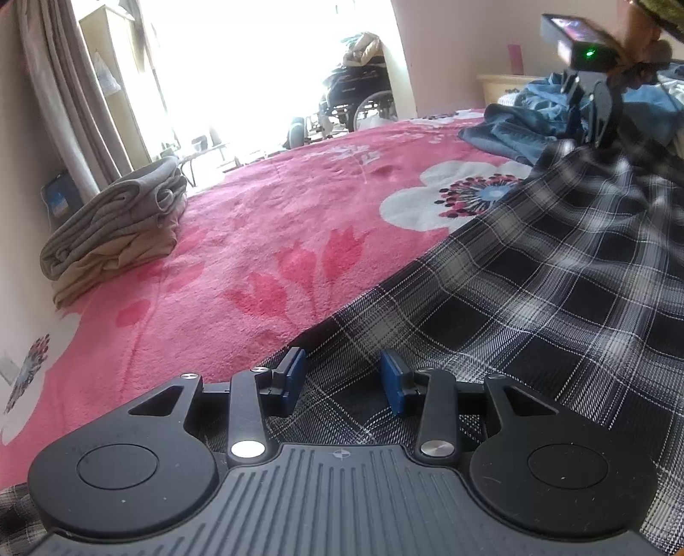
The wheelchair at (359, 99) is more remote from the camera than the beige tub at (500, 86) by 23.9 inches.
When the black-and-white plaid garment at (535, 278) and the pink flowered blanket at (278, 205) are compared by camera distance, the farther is the pink flowered blanket.
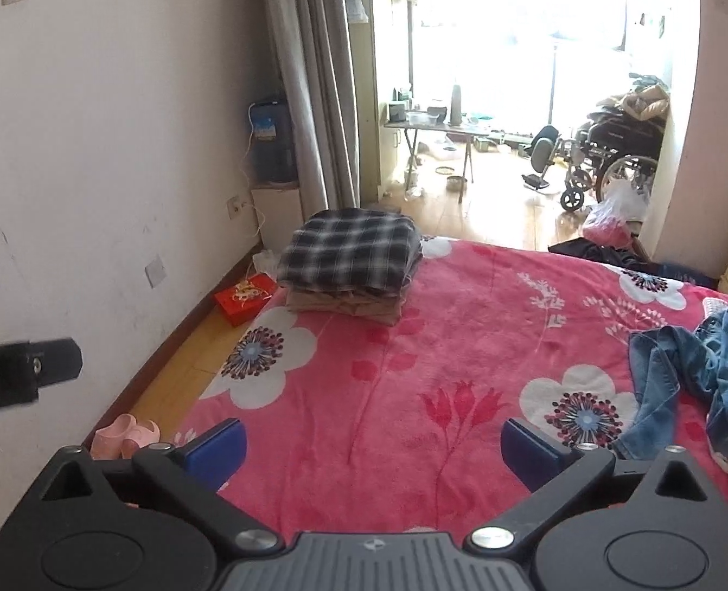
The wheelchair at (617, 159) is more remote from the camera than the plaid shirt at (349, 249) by 39.8 inches.
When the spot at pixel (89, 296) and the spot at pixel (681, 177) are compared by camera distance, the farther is the spot at pixel (681, 177).
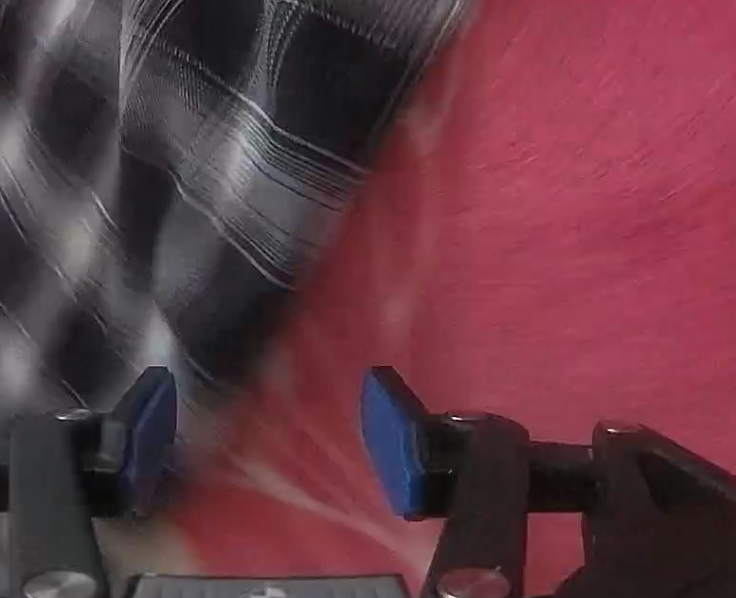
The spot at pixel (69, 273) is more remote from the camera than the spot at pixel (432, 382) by 2.1 inches.
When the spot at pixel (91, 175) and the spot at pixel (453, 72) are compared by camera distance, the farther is the spot at pixel (91, 175).
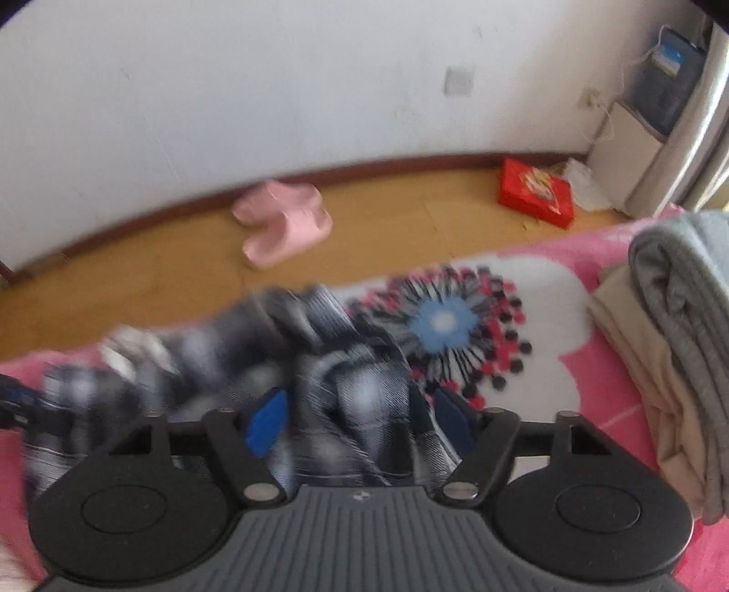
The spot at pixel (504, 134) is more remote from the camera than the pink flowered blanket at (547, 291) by 25.5 inches.
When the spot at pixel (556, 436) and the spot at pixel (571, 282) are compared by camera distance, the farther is the spot at pixel (571, 282).
